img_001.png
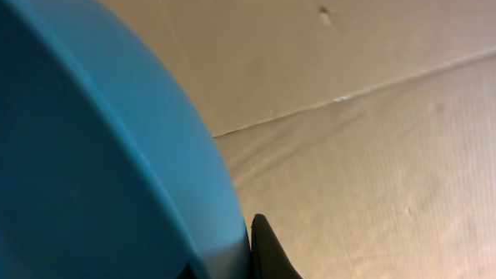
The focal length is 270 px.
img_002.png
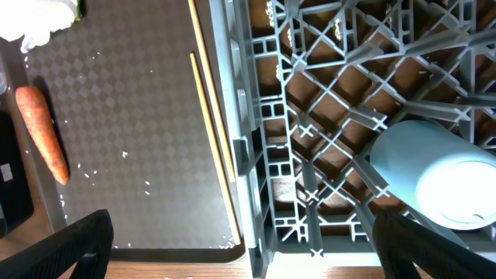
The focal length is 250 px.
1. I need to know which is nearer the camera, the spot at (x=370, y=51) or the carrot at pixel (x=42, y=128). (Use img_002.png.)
The spot at (x=370, y=51) is closest.
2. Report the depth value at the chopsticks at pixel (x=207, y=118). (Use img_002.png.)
That's 29.6 centimetres.
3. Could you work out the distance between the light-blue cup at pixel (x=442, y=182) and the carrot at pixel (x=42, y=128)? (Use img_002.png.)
It comes to 42.6 centimetres.
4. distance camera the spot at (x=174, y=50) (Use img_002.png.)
Roughly 29.0 centimetres.
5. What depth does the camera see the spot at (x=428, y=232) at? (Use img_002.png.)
It's about 7.1 centimetres away.
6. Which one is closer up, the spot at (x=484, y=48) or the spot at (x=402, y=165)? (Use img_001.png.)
The spot at (x=484, y=48), it seems.
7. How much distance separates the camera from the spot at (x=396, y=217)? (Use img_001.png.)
Around 43.1 centimetres.
